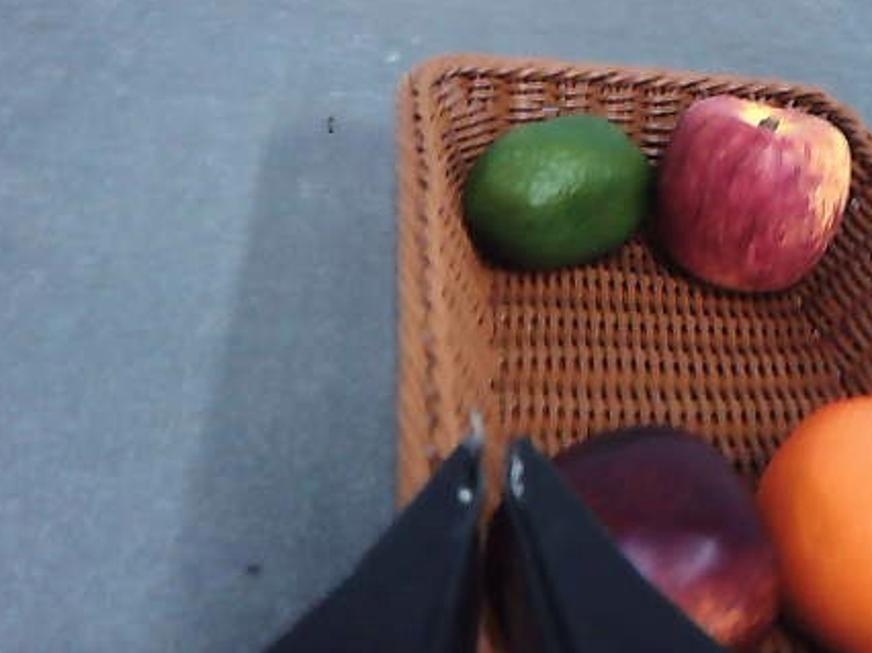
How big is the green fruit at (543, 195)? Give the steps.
Actual size ≈ 7.3 cm
Opposite edges: (464, 212), (649, 173)
Size in pixels = √((649 − 464)² + (212 − 173)²) = 189 px
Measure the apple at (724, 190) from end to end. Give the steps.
Actual size ≈ 6.8 cm
Opposite edges: (660, 178), (842, 214)
Size in pixels = √((842 − 660)² + (214 − 178)²) = 186 px
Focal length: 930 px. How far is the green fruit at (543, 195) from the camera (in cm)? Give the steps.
Distance from the camera = focal length × actual size / size in pixels = 930 × 7.3 / 189 = 35.9 cm
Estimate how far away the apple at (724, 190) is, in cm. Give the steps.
Distance from the camera = focal length × actual size / size in pixels = 930 × 6.8 / 186 = 34.0 cm
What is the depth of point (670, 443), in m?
0.225
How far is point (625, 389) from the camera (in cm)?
32.2
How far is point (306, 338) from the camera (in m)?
0.339
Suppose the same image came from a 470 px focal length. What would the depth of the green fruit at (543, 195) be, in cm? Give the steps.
Distance from the camera = focal length × actual size / size in pixels = 470 × 7.3 / 189 = 18.2 cm
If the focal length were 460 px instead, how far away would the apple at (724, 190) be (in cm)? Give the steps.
Distance from the camera = focal length × actual size / size in pixels = 460 × 6.8 / 186 = 16.8 cm
